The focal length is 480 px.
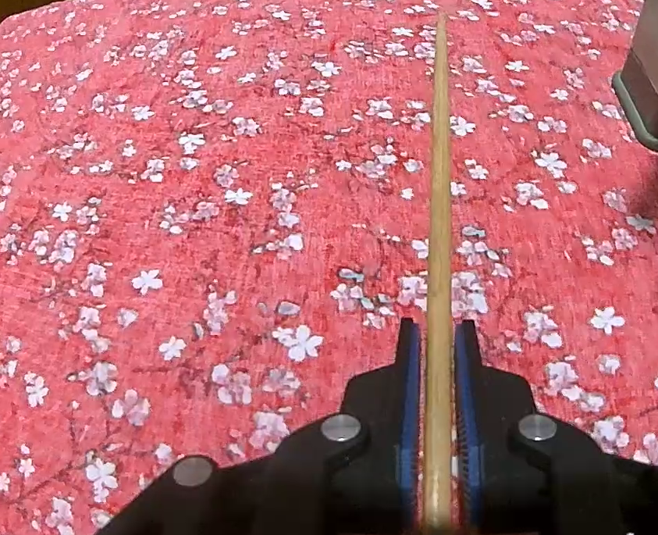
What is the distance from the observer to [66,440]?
0.408 ft

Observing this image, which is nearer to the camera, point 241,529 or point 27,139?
point 241,529

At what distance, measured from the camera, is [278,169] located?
0.175 m

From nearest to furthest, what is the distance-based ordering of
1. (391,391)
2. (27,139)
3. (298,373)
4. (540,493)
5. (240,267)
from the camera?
(540,493)
(391,391)
(298,373)
(240,267)
(27,139)

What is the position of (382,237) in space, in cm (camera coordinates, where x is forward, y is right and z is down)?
(15.3, 1.7, -1.0)

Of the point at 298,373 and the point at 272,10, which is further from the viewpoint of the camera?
the point at 272,10

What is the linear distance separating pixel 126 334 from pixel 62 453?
0.044 meters

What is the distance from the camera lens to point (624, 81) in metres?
0.179

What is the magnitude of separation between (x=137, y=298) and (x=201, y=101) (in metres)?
0.101

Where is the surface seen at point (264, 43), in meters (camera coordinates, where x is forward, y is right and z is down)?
(0.227, -0.038, -0.113)

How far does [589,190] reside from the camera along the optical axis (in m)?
0.155

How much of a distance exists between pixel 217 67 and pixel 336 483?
0.205m

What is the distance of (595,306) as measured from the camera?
0.130 m

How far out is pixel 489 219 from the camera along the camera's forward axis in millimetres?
152

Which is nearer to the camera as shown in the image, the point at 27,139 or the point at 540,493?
the point at 540,493

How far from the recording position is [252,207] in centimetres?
16.5

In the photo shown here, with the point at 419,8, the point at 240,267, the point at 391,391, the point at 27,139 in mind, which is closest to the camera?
the point at 391,391

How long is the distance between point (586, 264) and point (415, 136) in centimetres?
8.1

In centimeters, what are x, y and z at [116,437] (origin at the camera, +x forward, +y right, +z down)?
(12.4, -6.4, 4.9)

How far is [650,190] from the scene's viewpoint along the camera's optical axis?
0.152 metres

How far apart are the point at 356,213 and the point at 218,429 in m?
0.082

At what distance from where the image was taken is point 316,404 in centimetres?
12.5

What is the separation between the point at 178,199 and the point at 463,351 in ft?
0.389
